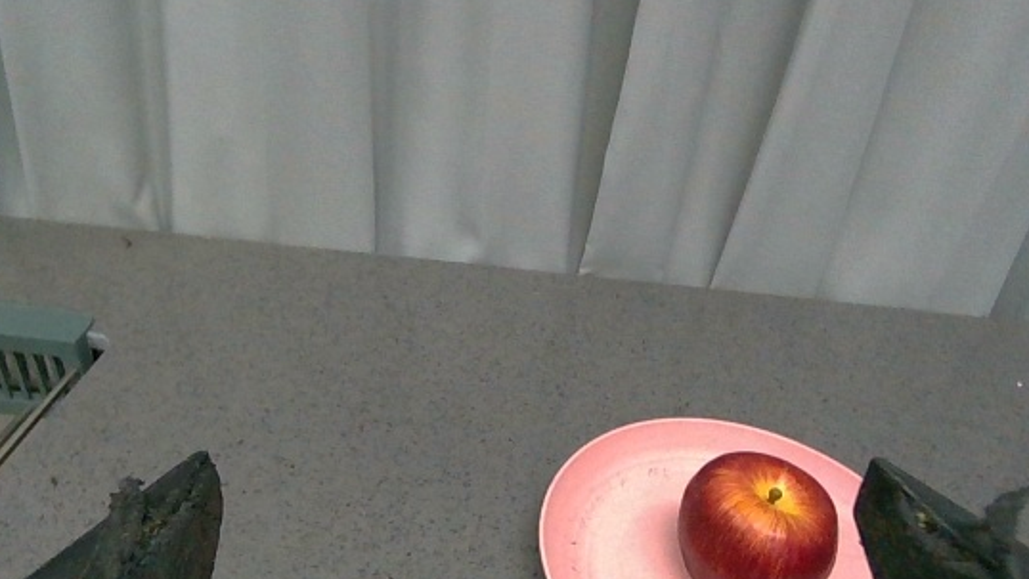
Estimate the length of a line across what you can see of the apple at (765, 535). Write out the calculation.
Real size ≈ 7.8 cm
Edge pixels: (678, 535), (836, 535)
Apparent size = 836 - 678 = 158 px
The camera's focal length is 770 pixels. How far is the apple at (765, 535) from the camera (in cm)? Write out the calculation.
Distance from the camera = focal length * real size / apparent size = 770 * 7.8 / 158 = 38.0 cm
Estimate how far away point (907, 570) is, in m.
0.088
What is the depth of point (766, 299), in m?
0.725
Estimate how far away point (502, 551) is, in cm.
44.9
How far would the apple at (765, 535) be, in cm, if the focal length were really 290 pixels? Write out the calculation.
Distance from the camera = focal length * real size / apparent size = 290 * 7.8 / 158 = 14.3 cm
